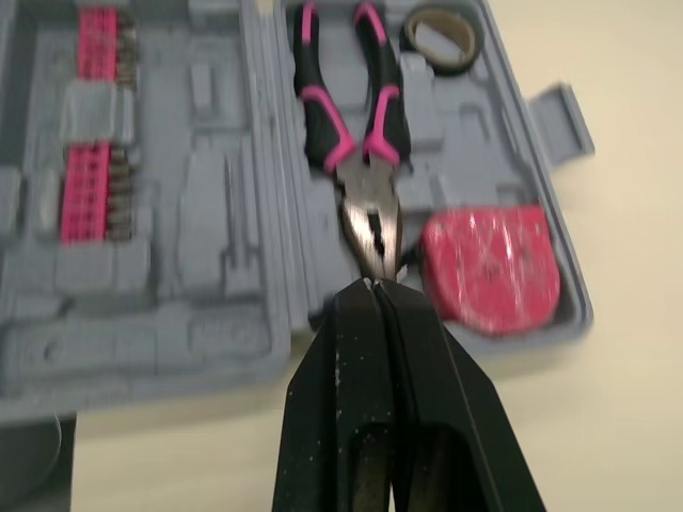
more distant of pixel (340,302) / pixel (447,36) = pixel (447,36)
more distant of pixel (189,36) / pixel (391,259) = pixel (189,36)
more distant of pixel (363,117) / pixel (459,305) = pixel (363,117)
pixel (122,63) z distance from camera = 0.199 m
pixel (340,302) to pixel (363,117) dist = 0.163 m
